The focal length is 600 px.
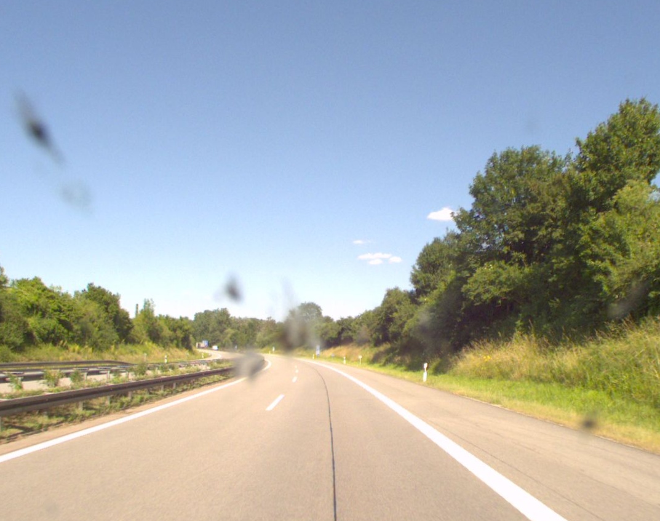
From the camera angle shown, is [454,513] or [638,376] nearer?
[454,513]

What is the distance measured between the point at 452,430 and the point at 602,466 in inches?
157

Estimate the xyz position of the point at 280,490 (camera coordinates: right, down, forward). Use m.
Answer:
(-0.55, 2.55, 6.39)

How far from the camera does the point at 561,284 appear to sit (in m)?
28.7

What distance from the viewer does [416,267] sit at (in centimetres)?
6459

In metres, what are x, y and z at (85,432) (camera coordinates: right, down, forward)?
(-5.17, 3.59, 12.11)

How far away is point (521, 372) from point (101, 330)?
56.0 m

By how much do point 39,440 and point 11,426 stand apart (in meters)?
1.03

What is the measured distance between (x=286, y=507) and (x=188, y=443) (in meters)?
5.10

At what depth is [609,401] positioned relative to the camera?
56.9 ft

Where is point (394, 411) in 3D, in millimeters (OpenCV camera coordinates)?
(1661, 3878, 15049)

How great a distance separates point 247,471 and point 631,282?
19168 mm

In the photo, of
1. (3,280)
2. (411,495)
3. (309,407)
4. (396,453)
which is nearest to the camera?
(411,495)

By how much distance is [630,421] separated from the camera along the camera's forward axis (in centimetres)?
1332

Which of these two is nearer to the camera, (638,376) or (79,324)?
(638,376)

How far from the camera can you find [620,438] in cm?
973

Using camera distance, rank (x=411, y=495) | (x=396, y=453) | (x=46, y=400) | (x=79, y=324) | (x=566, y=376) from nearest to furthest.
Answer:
(x=411, y=495) < (x=396, y=453) < (x=46, y=400) < (x=566, y=376) < (x=79, y=324)

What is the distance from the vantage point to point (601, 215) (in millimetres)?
25444

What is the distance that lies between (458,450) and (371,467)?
74.9 inches

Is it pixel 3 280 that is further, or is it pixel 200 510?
pixel 3 280

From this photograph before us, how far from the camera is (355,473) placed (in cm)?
734

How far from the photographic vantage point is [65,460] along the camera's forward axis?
873 cm

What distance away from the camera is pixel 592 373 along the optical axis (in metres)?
20.5
